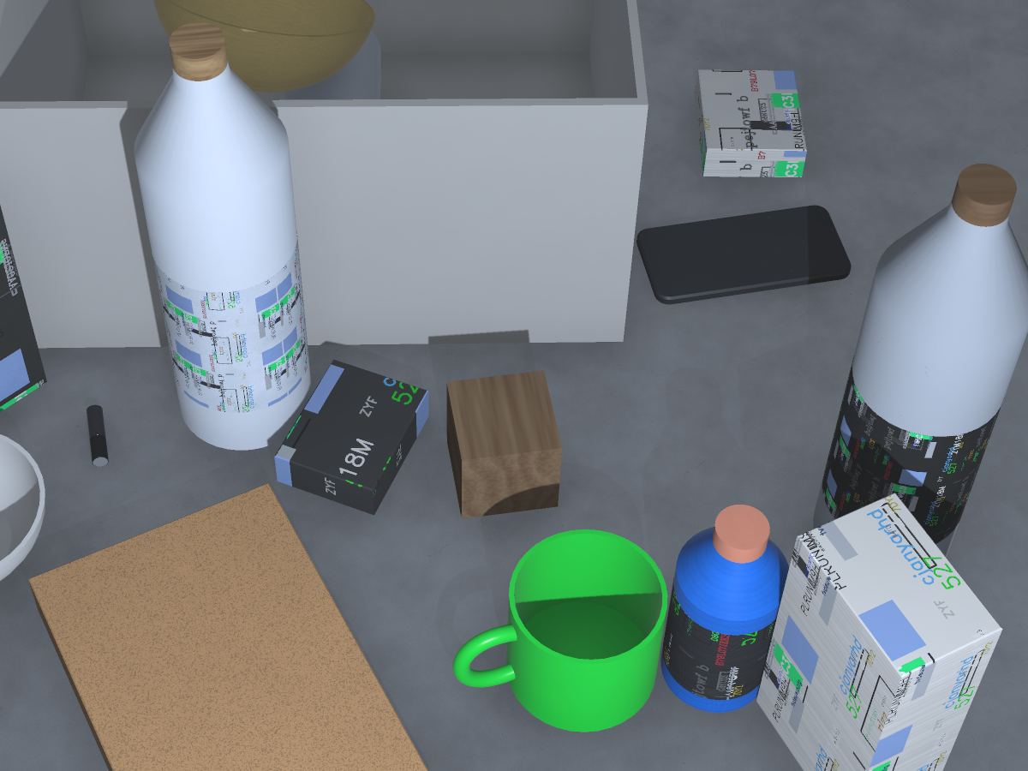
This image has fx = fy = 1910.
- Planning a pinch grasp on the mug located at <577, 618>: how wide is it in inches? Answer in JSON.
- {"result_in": 4}
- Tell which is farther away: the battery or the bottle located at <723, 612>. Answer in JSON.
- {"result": "battery"}
